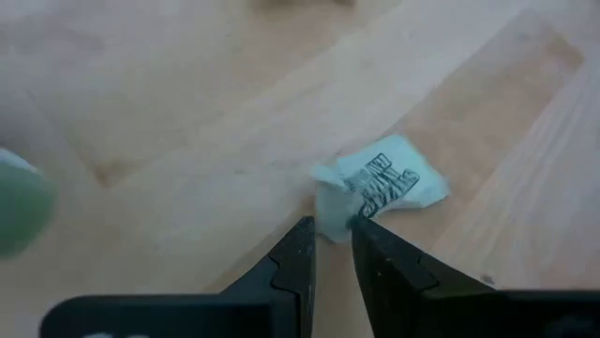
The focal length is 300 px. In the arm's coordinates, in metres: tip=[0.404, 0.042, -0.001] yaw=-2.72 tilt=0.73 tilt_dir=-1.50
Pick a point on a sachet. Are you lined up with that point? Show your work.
Sachet: pixel (381, 186)
Going straight down, the gripper lands at: (330, 225)
Offset right in the image ≈ 0.020 m
Offset up in the image ≈ 0.014 m
Image right, in the arm's axes = (cos(yaw), sin(yaw)) = (cos(-2.72), sin(-2.72)) = (-0.912, -0.409)
Image up, in the arm's axes = (-sin(yaw), cos(yaw)) = (0.409, -0.912)
Move = offset right * image right + offset up * image up = 0.020 * (-0.912, -0.409) + 0.014 * (0.409, -0.912) = (-0.013, -0.021) m
Goal = tip + move = (0.404, 0.042) + (-0.013, -0.021) = (0.391, 0.021) m
Distance to move = sqrt((-0.013)^2 + (-0.021)^2) = 0.025 m
Lined up (within 0.02 m)? 0.025 >= 0.02, so no
